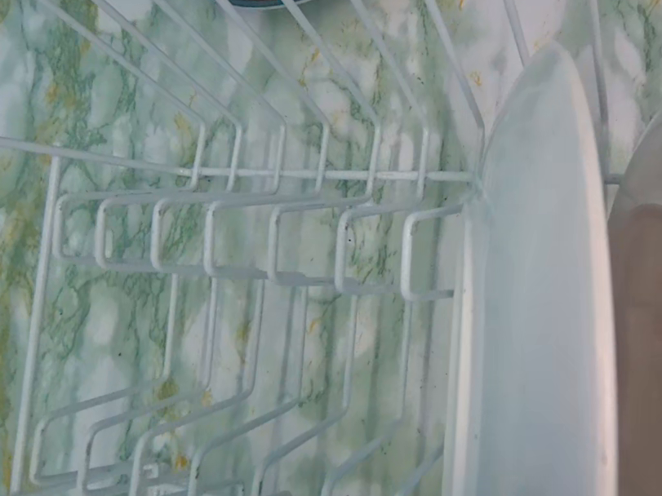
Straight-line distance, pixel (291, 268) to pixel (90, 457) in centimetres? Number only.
16.3
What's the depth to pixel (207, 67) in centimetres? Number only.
33.4
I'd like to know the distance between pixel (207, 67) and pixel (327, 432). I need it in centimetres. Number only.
19.8
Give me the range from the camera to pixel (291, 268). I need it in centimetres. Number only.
29.9
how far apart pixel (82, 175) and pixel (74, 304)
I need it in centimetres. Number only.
7.2
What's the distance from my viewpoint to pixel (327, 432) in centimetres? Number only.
28.4
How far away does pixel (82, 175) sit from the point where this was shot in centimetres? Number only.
38.1
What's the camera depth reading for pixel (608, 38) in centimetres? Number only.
21.6
